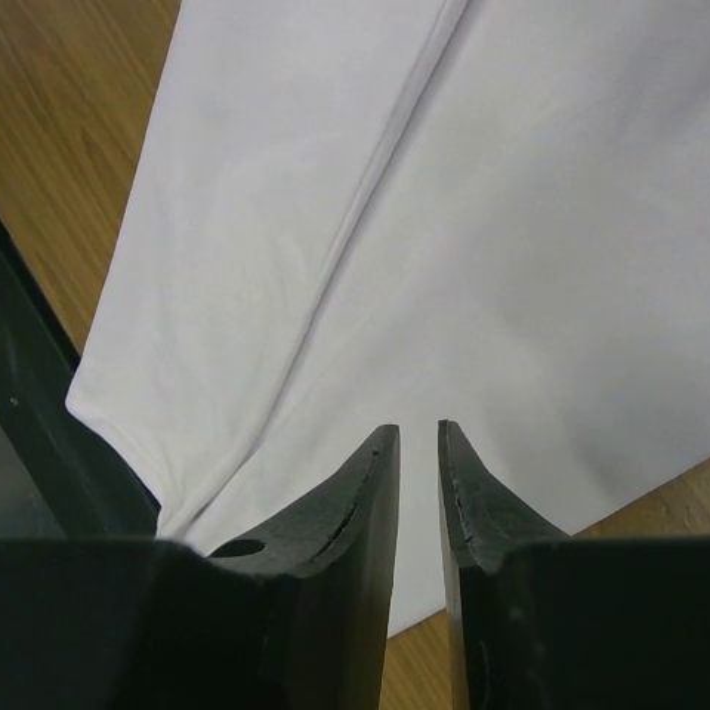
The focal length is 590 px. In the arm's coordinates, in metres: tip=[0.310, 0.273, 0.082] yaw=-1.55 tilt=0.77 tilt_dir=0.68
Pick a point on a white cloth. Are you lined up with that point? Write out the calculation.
White cloth: at (553, 222)
Going straight down, the gripper lands at: (503, 378)
Offset right in the picture ≈ 0.016 m
Offset up in the picture ≈ 0.051 m
Picture right, in the arm's axes = (cos(yaw), sin(yaw)) = (cos(-1.55), sin(-1.55)) = (0.021, -1.000)
Picture up, in the arm's axes = (-sin(yaw), cos(yaw)) = (1.000, 0.021)
Move = offset right * picture right + offset up * picture up = 0.016 * (0.021, -1.000) + 0.051 * (1.000, 0.021) = (0.051, -0.015) m
Goal = tip + move = (0.310, 0.273) + (0.051, -0.015) = (0.361, 0.258) m
Length of the move = sqrt(0.051^2 + (-0.015)^2) = 0.053 m
Lined up (within 0.02 m)? 0.053 >= 0.02, so no
